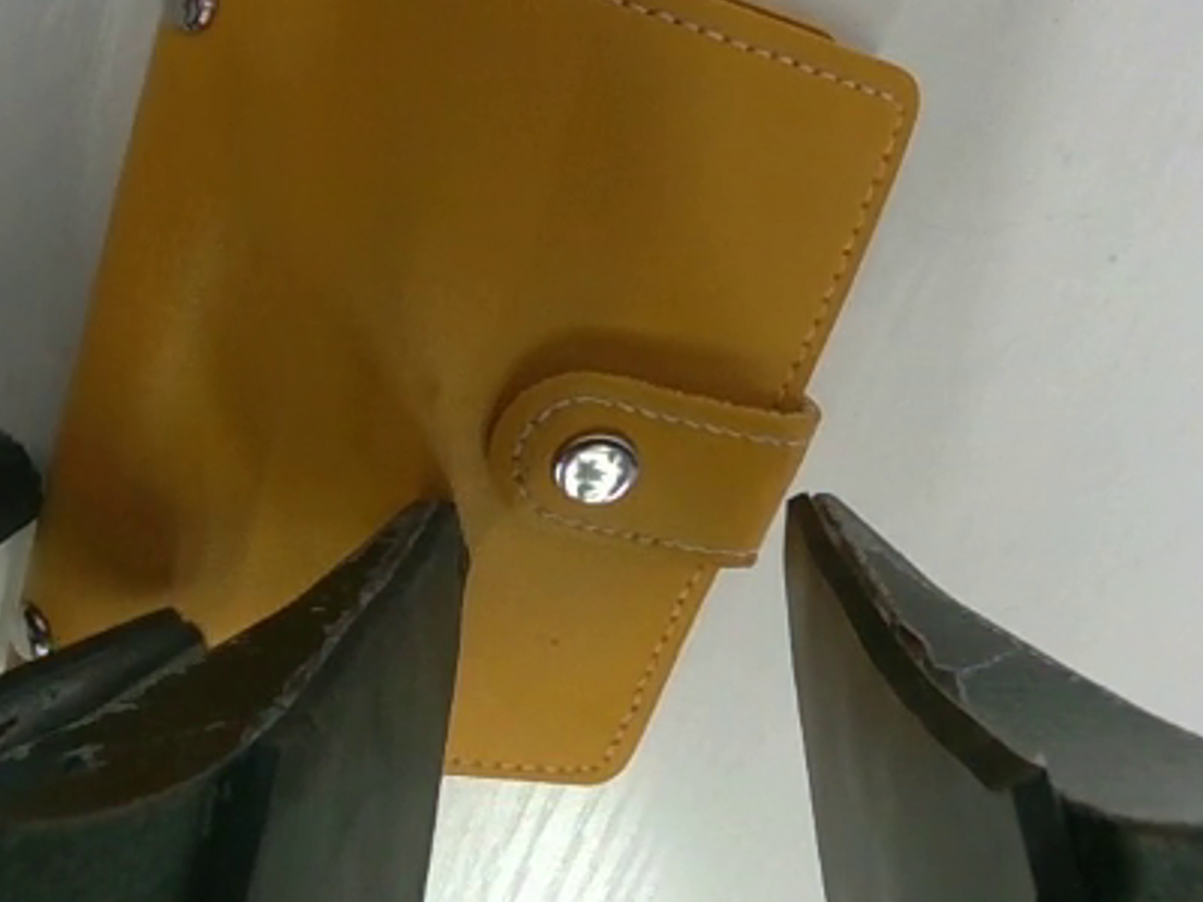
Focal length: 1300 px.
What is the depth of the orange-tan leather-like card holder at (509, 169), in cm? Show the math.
Physical size ≈ 8.0 cm
Opposite edges: (113, 218), (803, 448)
Size in the image = √((803 - 113)² + (448 - 218)²) = 727 px
Depth = focal length × physical size / size in the image = 1300 × 8.0 / 727 = 14.3 cm
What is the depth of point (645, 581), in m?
0.161
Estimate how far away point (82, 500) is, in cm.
14.3
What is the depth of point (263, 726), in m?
0.081
